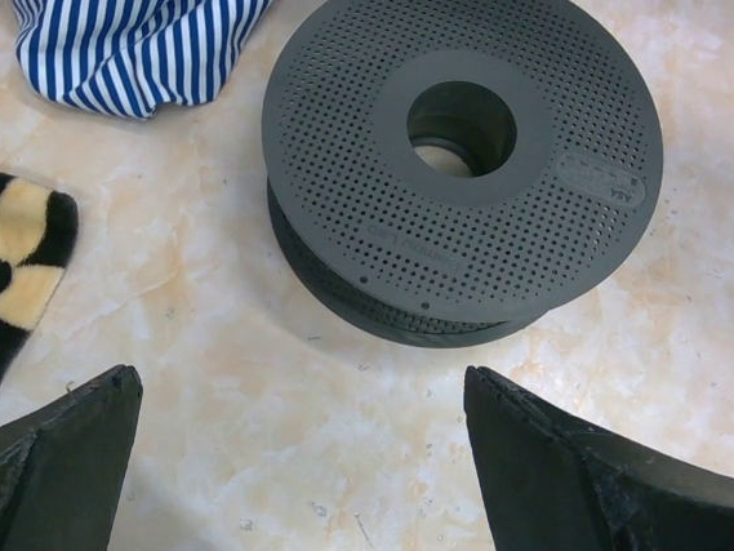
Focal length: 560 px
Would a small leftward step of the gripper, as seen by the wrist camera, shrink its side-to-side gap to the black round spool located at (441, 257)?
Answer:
no
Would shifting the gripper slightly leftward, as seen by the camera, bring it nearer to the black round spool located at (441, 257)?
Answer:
no
